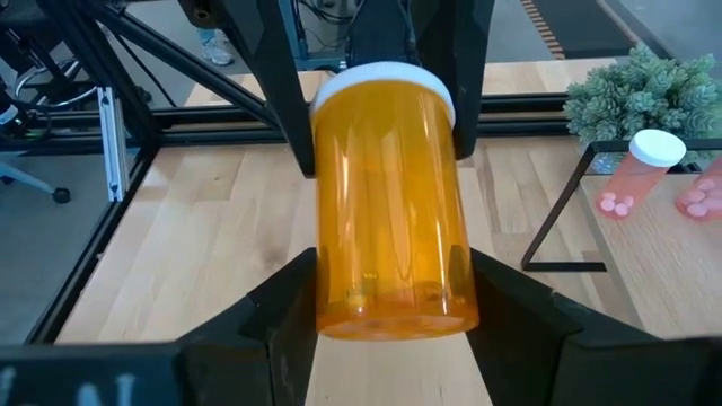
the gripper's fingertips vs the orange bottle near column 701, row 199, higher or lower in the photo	lower
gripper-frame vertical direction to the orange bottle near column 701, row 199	down
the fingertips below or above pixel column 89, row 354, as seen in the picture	above
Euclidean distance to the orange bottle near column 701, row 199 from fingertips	25.8cm
